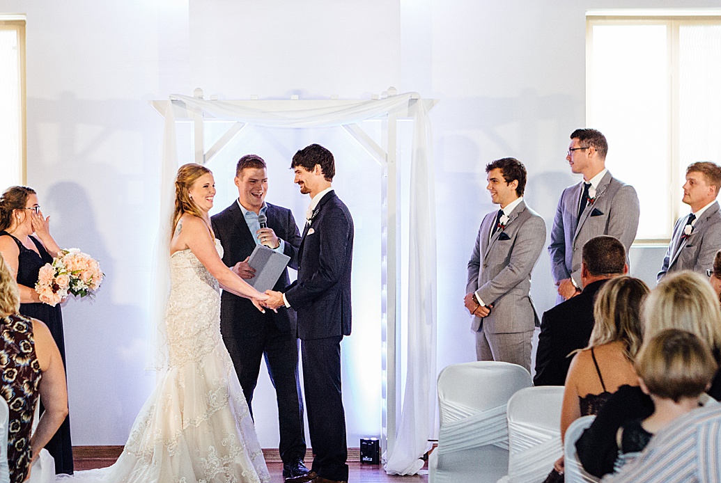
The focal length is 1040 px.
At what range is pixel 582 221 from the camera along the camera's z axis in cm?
624

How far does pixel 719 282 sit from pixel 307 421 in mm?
3004

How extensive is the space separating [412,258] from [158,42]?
7.54 feet

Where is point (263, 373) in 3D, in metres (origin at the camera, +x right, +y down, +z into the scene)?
(-0.65, 0.88, 6.93)

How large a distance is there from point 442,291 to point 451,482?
267 cm

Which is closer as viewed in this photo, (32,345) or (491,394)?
(32,345)

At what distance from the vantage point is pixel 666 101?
7.41 m

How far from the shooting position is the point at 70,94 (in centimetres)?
683

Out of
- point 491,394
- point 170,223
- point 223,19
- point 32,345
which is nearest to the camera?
point 32,345

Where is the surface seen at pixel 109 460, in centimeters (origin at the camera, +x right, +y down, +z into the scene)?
(-164, 143, 670)

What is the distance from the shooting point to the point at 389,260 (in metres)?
6.17

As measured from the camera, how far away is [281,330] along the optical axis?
19.9 ft

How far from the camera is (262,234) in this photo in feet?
20.3

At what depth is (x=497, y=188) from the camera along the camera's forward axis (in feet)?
20.3

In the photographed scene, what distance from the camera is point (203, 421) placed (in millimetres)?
5559

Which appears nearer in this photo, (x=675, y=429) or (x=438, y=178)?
(x=675, y=429)

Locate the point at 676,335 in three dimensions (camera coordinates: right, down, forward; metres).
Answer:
(0.74, 0.22, 2.54)

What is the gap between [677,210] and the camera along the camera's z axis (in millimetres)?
7388

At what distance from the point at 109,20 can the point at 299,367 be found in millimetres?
2631

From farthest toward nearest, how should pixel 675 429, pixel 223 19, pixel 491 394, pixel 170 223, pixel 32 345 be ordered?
pixel 223 19 → pixel 170 223 → pixel 491 394 → pixel 32 345 → pixel 675 429

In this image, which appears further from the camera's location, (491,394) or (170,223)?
(170,223)

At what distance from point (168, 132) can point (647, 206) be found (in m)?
3.41

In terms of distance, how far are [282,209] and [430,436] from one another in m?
1.67
